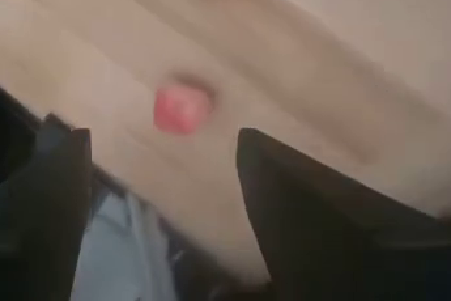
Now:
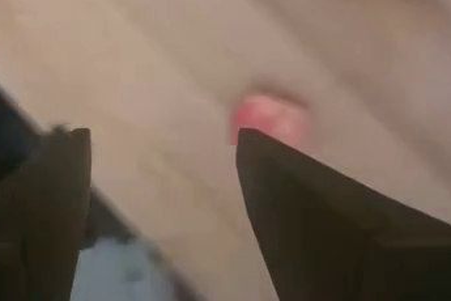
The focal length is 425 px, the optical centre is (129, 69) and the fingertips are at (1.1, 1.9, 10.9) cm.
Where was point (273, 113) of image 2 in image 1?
[182, 98]
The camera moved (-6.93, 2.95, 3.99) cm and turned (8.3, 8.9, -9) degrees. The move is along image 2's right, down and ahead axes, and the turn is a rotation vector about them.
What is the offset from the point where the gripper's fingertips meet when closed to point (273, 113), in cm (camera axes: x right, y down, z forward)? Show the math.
Same point in image 1: (182, 98)
Lens distortion: small
Corrected for the turn = (182, 98) rotated by (-8.3, -8.9, 9) degrees = (106, 163)
Shift in x = 106 - 273 = -167 px
Pixels from centre = 106 - 129 = -23 px
Depth = (focal length · move right - pixels from centre · move ahead) / shift = (425 · (-6.93) - (-23) · 3.99) / (-167) = (-2945.25 - (-91.77)) / (-167) = -2853.48 / (-167) = 17.1 cm
Right of the camera = (x - centre x) · depth / focal length = (273 - 129) · 17.1 / 425 = 5.8 cm
Down from the camera = (y - centre y) · depth / focal length = (113 - 69) · 17.1 / 425 = 1.8 cm
Offset = (right, down, depth) - fingertips = (5.8, 1.8, 17.1) - (1.1, 1.9, 10.9) = (4.7, -0.1, 6.2) cm
Would closing now pinch that exact spot? no
